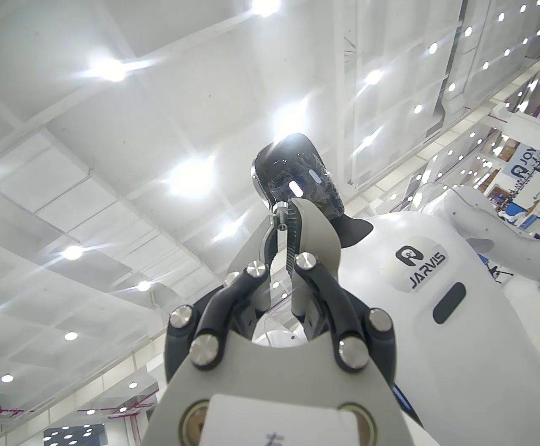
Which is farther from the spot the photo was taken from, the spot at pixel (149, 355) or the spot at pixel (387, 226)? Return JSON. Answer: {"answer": "spot at pixel (149, 355)"}
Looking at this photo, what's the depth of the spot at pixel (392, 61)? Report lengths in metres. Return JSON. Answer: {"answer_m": 4.18}
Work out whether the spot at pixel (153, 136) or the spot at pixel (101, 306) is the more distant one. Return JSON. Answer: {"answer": "spot at pixel (101, 306)"}
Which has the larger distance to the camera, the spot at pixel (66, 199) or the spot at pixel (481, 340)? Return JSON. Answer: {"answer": "spot at pixel (66, 199)"}
